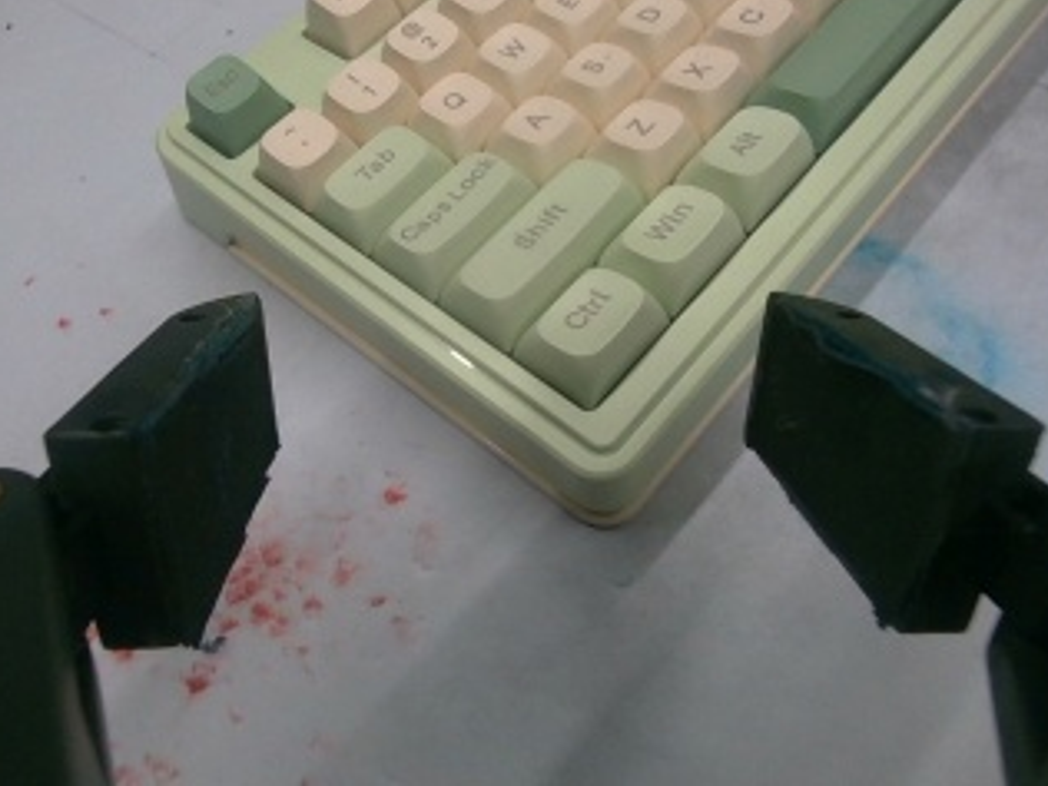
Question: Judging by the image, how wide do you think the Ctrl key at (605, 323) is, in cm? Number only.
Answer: 2.2

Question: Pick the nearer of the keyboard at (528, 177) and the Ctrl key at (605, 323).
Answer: Ctrl key

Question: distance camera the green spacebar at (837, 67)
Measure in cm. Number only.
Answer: 13.9

